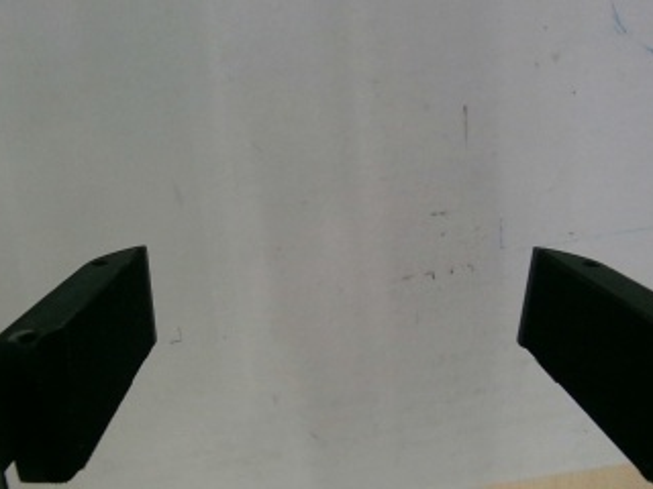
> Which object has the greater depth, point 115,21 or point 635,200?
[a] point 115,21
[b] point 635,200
b
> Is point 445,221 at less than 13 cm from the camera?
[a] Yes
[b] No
b
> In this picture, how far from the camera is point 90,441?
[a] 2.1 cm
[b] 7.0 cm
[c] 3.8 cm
b
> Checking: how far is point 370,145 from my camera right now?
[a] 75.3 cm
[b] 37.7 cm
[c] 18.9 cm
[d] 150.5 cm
c
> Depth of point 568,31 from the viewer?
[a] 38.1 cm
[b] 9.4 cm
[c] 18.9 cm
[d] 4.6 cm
c
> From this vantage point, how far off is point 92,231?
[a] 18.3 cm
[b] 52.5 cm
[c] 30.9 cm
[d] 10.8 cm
a
